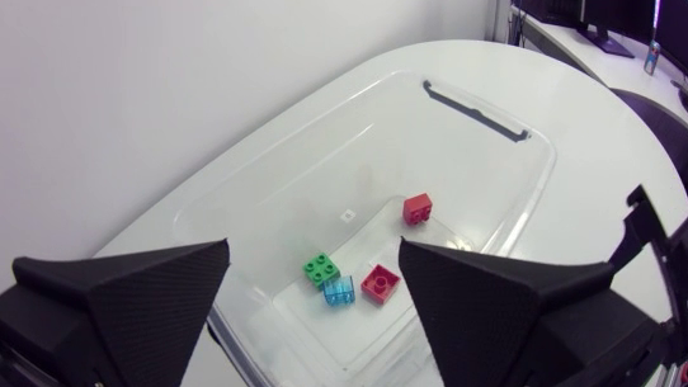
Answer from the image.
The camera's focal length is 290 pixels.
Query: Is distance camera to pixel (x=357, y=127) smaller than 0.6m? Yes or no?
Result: yes
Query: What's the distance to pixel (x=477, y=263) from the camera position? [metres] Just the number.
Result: 0.067
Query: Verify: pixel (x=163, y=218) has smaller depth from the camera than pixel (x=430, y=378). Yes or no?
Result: no
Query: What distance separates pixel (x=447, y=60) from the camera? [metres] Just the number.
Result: 0.638
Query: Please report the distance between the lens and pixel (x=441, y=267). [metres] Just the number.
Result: 0.080
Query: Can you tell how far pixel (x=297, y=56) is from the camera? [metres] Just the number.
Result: 0.519
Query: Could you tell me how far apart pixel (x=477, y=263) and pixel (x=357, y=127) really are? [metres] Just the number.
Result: 0.225
